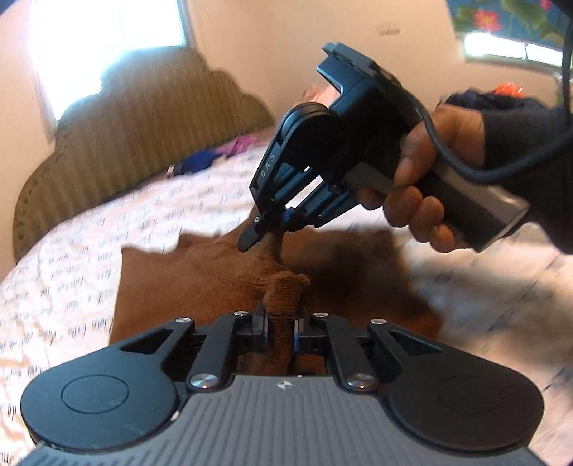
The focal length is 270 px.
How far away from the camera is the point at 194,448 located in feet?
0.123

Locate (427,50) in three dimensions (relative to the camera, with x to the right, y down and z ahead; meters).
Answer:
(1.057, -1.389, 1.367)

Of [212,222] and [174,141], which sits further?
[174,141]

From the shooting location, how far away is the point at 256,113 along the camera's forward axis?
6.628 feet

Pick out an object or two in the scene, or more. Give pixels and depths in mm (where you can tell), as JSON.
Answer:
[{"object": "white script-printed bedsheet", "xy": [72, 272], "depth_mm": 372}, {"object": "brown sweater", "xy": [201, 283]}]

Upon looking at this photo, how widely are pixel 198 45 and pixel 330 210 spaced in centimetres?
194.5

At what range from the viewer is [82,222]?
59.3 centimetres

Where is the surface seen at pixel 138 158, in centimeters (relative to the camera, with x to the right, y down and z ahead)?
(-75.5, -42.8, 121.2)

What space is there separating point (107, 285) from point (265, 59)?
2385 millimetres

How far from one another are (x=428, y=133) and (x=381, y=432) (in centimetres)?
14.8

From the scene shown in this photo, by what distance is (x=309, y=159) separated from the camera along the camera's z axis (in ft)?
0.588

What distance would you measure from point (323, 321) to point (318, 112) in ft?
0.419

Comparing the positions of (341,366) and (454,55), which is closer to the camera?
(341,366)

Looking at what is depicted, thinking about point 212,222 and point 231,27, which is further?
point 231,27

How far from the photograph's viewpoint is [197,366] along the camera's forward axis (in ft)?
0.212

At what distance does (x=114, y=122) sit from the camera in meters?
1.051

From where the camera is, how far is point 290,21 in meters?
1.703

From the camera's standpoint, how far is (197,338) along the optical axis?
3.48 inches
